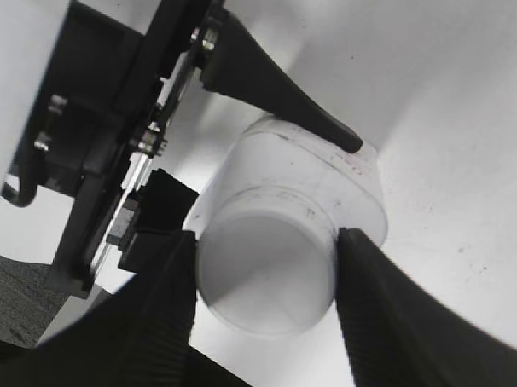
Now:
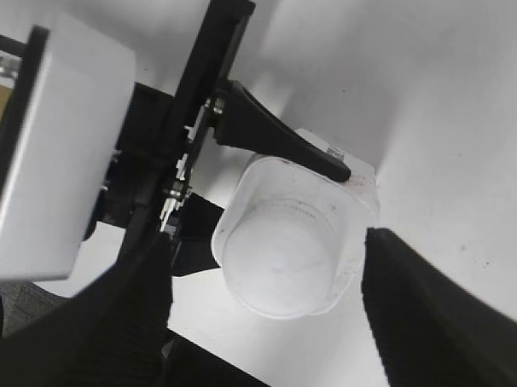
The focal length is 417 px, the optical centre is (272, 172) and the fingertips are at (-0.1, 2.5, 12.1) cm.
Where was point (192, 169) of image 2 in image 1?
[168, 122]
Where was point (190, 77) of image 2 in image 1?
[170, 8]
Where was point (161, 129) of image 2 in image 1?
[125, 76]
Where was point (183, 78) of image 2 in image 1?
[160, 9]
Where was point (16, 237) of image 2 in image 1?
out of view
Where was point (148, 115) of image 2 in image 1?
[107, 57]
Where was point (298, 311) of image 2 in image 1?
[283, 332]
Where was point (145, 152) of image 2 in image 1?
[100, 104]
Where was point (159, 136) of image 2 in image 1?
[122, 87]
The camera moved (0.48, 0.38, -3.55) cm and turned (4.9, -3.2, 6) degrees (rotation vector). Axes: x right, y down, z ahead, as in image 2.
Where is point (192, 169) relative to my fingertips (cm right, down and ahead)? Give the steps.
In image 1: (168, 122)
Lens distortion: small
Without the rotation = (168, 122) rotated by (-4.9, 3.2, -6) degrees = (190, 168)
Parallax in x = 190 − 192 = -2 px, too small to triangulate
Estimated depth ≈ 18.3 cm
Right of the camera = (x − centre x) × depth ÷ focal length = (192 − 272) × 18.3 ÷ 417 = -3.5 cm
Down from the camera = (y − centre y) × depth ÷ focal length = (169 − 172) × 18.3 ÷ 417 = -0.1 cm
From the fingertips = (right, down, depth) − fingertips = (-3.5, -0.1, 18.3) − (-0.1, 2.5, 12.1) = (-3.4, -2.6, 6.2) cm
Between the fingers? no
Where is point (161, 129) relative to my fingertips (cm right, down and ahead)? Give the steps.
In image 1: (125, 76)
Lens distortion: small
Without the rotation = (125, 76) rotated by (-4.9, 3.2, -6) degrees = (146, 128)
Parallax in x = 146 − 161 = -15 px
Pixels from centre = 146 − 272 = -126 px
Depth = (focal length × move right − pixels from centre × move ahead) ÷ parallax = (417 × 0.48 − (-126) × (-3.55)) ÷ (-15) = (200.16 − 447.3) ÷ (-15) = -247.14 ÷ (-15) = 16.5 cm
Right of the camera = (x − centre x) × depth ÷ focal length = (161 − 272) × 16.5 ÷ 417 = -4.4 cm
Down from the camera = (y − centre y) × depth ÷ focal length = (129 − 172) × 16.5 ÷ 417 = -1.7 cm
From the fingertips = (right, down, depth) − fingertips = (-4.4, -1.7, 16.5) − (-0.1, 2.5, 12.1) = (-4.3, -4.2, 4.4) cm
Between the fingers? no
